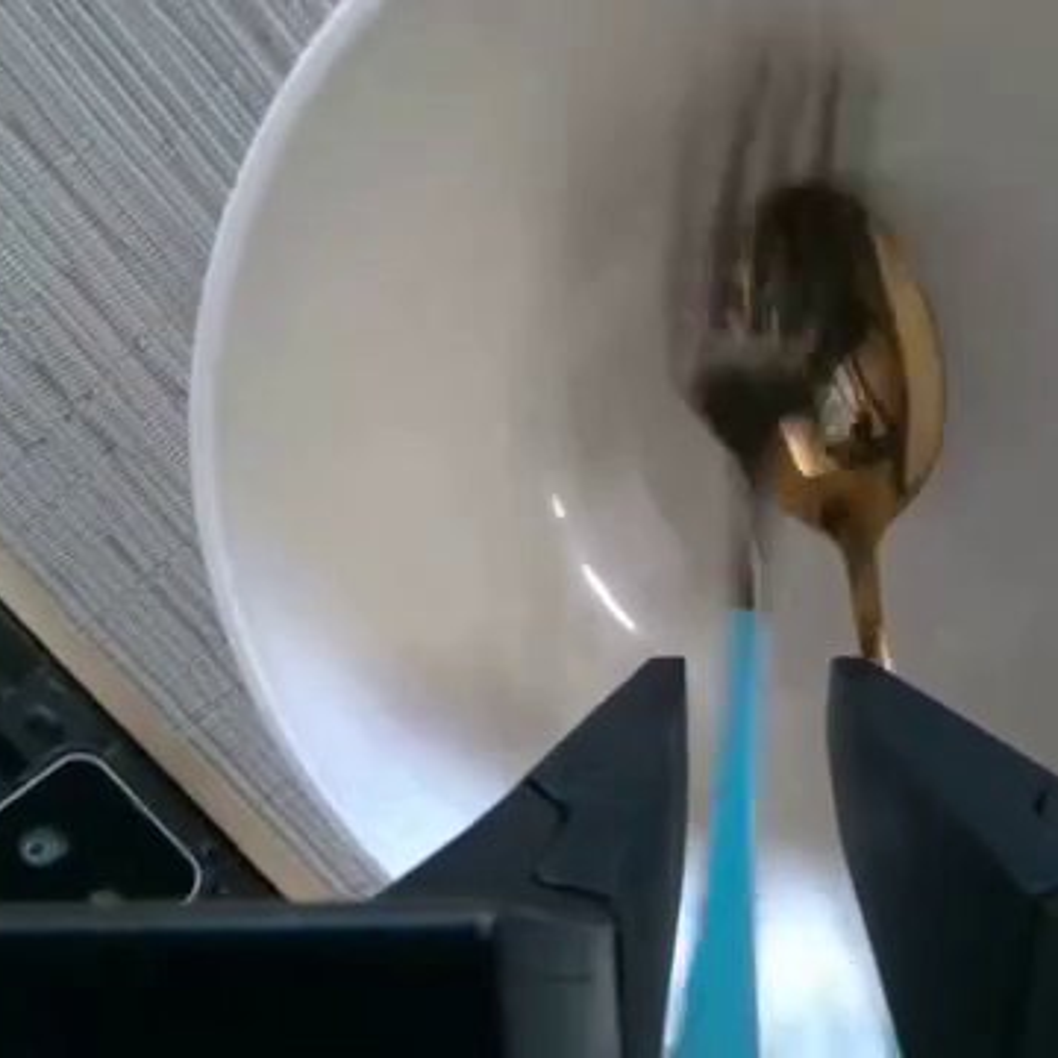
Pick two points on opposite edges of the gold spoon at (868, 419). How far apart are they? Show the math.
Physical size ≈ 2.6 cm
Endpoints: (778, 436), (943, 406)
Apparent size = sqrt((943 - 778)^2 + (436 - 406)^2) = 168 px
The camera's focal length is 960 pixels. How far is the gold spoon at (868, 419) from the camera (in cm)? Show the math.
Depth = focal length * physical size / apparent size = 960 * 2.6 / 168 = 14.9 cm
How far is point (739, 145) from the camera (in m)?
0.14
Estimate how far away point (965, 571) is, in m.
0.16
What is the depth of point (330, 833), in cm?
21.1
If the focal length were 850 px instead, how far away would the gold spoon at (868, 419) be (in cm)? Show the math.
Depth = focal length * physical size / apparent size = 850 * 2.6 / 168 = 13.2 cm
